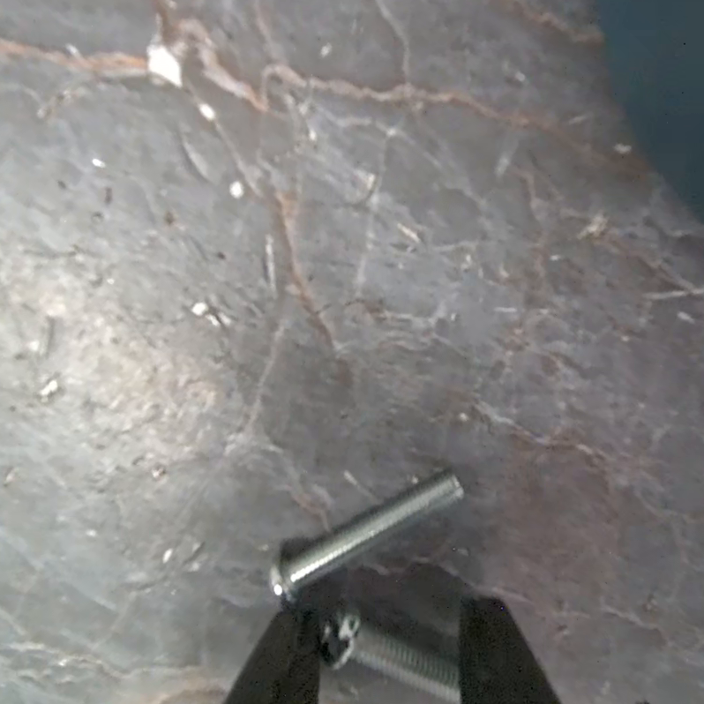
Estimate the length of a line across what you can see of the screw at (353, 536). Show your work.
True size ~ 3.5 cm
Endpoints: (271, 587), (455, 476)
Size in pixels = sqrt((455 - 271)**2 + (587 - 476)**2) = 215 px
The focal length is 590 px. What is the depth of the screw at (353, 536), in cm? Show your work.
Distance from the camera = focal length * true size / size in pixels = 590 * 3.5 / 215 = 9.6 cm
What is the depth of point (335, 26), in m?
0.08
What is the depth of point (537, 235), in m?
0.09
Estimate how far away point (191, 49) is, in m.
0.08
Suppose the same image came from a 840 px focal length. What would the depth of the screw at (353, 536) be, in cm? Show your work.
Distance from the camera = focal length * true size / size in pixels = 840 * 3.5 / 215 = 13.7 cm
